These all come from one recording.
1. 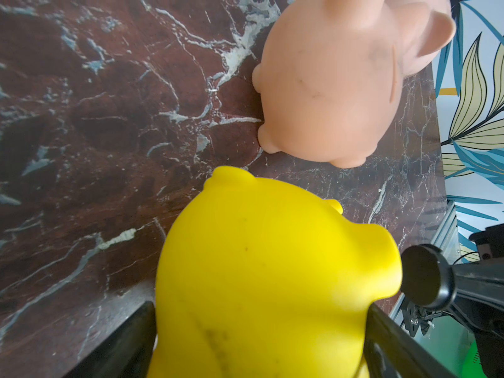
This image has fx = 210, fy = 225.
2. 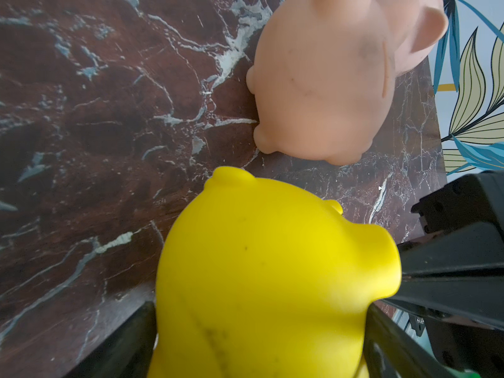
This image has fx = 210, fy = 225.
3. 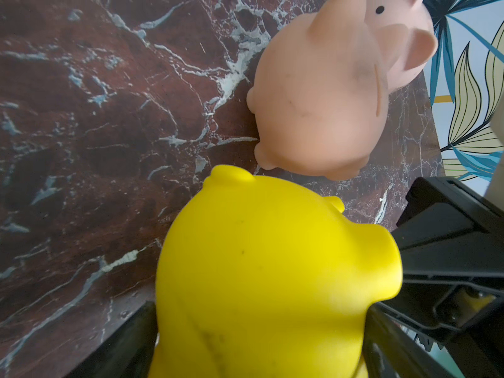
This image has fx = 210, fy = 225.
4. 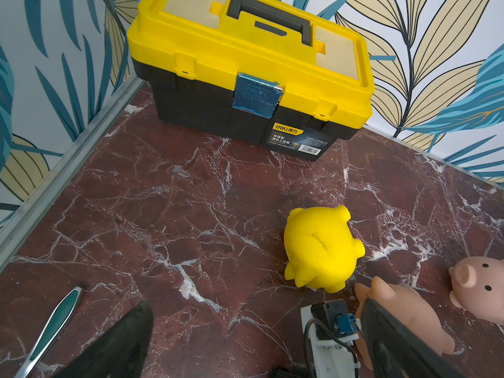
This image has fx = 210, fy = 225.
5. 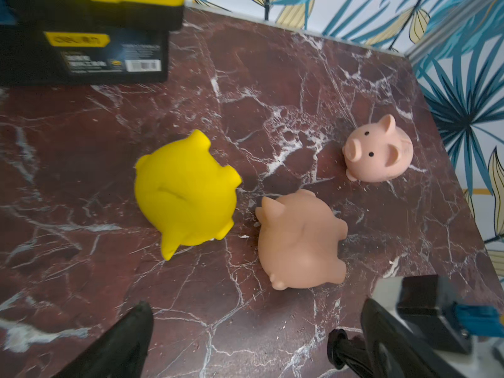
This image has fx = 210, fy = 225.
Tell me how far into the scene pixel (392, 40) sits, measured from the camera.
63.2cm

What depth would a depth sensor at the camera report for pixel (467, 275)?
47.9cm

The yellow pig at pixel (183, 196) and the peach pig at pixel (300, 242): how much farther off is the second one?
3.2cm

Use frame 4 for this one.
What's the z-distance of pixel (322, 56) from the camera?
31.2cm

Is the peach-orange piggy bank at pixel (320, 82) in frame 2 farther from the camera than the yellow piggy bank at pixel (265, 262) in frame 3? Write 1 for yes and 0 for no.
1

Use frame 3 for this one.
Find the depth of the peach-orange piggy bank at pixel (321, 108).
13.4cm

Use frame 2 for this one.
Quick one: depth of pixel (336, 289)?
7.4cm

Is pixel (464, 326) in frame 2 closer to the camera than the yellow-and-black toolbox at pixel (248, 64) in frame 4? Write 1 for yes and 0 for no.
1

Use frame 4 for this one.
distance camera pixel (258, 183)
40.7cm

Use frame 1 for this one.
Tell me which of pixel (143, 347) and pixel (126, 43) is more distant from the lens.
Pixel (126, 43)

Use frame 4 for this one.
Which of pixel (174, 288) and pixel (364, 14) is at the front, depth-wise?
Pixel (174, 288)

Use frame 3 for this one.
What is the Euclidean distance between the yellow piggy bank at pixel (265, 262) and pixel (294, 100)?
10.6cm

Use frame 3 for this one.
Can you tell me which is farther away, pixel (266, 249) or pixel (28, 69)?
Pixel (28, 69)

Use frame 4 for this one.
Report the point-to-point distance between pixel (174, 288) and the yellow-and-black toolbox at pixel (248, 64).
30.9cm

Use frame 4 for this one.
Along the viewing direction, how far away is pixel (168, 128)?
40.8cm

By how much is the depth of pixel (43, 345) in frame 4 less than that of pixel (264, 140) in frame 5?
13.0cm

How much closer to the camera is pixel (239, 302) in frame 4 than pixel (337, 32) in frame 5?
24.2cm

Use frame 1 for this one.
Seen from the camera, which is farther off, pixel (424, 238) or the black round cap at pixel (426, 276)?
Pixel (424, 238)

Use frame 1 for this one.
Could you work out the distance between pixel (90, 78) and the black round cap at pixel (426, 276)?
22.5cm

